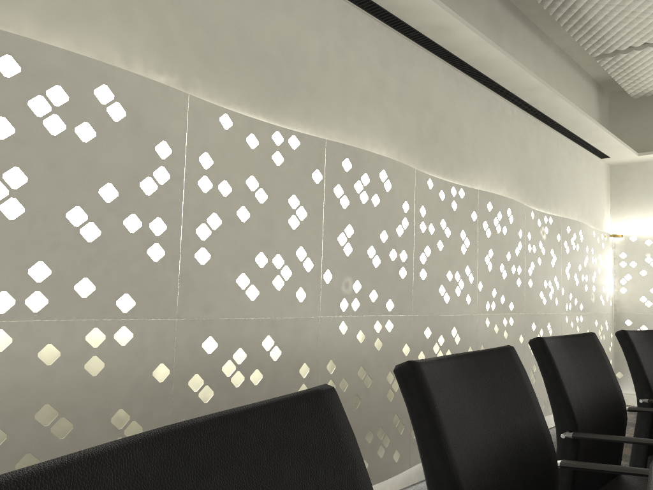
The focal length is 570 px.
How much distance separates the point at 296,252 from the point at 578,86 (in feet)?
11.0

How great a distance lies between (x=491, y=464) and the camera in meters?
0.88

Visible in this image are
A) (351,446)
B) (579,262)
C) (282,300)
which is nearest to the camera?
(351,446)

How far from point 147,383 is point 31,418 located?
0.98 ft

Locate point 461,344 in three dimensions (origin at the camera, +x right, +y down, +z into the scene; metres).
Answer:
(0.66, 0.49, 2.76)

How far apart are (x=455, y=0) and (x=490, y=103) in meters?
0.60

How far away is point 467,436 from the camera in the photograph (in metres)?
0.84

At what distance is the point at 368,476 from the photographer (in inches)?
21.1

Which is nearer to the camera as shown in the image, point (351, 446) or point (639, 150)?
point (351, 446)

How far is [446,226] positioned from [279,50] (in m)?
1.19

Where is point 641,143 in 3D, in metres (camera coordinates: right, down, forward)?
(2.66, -0.86, 4.76)

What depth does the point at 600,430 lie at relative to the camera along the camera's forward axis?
4.86ft

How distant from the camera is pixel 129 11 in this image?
158 cm

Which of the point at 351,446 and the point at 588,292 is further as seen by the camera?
the point at 588,292

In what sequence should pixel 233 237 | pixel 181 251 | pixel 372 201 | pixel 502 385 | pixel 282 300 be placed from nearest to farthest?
pixel 502 385 < pixel 181 251 < pixel 233 237 < pixel 282 300 < pixel 372 201

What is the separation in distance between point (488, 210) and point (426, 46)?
0.92 m

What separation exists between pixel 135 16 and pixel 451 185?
5.61 feet

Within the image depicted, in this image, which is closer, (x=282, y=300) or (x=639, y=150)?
(x=282, y=300)

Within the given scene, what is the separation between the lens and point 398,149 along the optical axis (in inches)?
100.0

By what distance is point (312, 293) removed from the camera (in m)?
2.00

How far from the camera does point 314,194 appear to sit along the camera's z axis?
2033mm

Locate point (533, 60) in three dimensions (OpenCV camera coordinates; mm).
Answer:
(1363, -1216, 3724)

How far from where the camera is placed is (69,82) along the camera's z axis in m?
1.37
